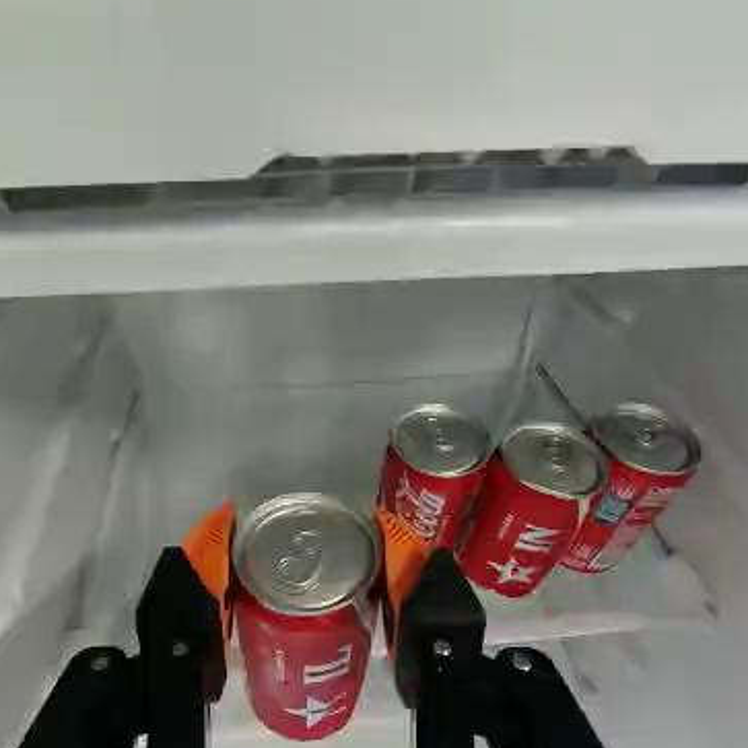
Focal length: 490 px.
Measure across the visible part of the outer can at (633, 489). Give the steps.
Physical size: about 9.5 cm
Endpoints: (619, 559), (651, 406)
Apparent size = sqrt((651 - 619)^2 + (559 - 406)^2) = 156 px
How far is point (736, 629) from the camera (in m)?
0.285
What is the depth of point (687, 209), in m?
0.119
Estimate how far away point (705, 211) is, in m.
0.120
